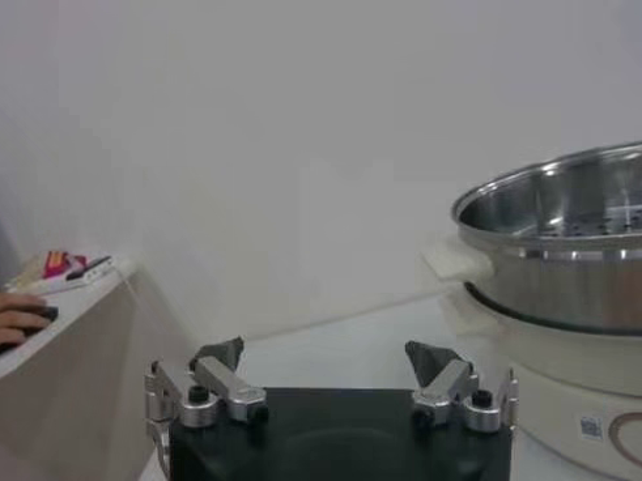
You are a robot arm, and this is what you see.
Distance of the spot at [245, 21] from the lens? 64.5 centimetres
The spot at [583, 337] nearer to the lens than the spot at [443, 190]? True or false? True
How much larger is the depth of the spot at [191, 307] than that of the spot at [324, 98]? 11.6 centimetres
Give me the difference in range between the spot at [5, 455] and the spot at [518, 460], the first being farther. 49.7 centimetres
